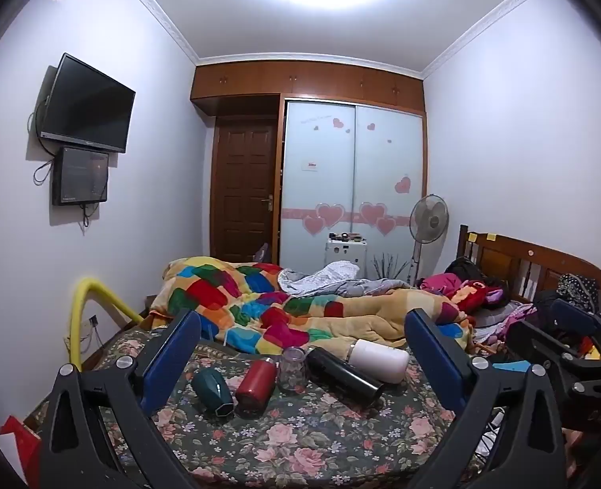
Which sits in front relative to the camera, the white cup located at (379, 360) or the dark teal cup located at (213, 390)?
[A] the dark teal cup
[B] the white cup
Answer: [A] the dark teal cup
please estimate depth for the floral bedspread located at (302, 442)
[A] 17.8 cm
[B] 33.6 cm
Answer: [B] 33.6 cm
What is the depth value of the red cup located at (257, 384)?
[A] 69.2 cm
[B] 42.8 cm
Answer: [B] 42.8 cm
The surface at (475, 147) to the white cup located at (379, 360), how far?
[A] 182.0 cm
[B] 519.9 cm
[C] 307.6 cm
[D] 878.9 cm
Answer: [A] 182.0 cm
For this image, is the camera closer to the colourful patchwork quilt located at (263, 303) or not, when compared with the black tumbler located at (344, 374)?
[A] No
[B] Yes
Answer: [A] No
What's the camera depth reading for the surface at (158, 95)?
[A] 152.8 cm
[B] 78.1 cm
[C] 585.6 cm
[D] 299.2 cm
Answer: [A] 152.8 cm
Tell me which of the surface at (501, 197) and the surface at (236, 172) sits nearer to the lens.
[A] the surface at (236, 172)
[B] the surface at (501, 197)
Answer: [B] the surface at (501, 197)
